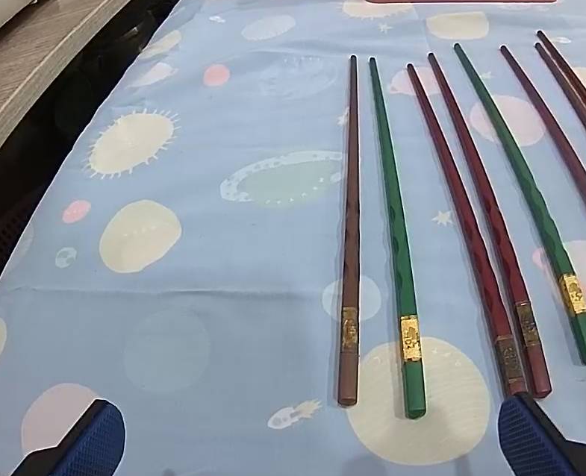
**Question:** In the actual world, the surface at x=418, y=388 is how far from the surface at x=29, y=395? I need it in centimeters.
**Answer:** 17.9 cm

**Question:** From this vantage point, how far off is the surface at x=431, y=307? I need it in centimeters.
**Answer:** 18.1 cm

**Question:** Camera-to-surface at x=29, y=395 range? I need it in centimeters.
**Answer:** 18.7 cm

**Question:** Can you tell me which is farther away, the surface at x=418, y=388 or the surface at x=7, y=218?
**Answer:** the surface at x=7, y=218

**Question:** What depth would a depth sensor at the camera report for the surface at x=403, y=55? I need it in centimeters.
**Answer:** 29.9 cm

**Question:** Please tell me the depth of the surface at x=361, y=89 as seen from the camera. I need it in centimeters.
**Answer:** 28.2 cm

